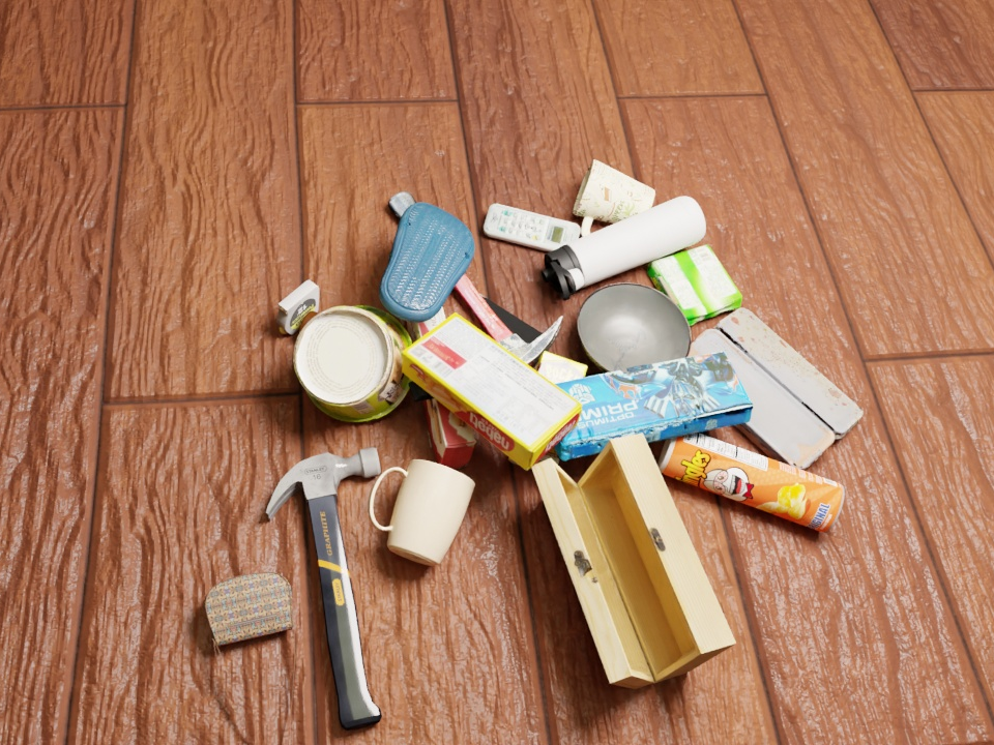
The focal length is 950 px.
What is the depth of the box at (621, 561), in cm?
105.4
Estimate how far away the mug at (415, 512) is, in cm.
108.5
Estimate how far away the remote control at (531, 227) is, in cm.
134.0
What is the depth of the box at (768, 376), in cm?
123.7
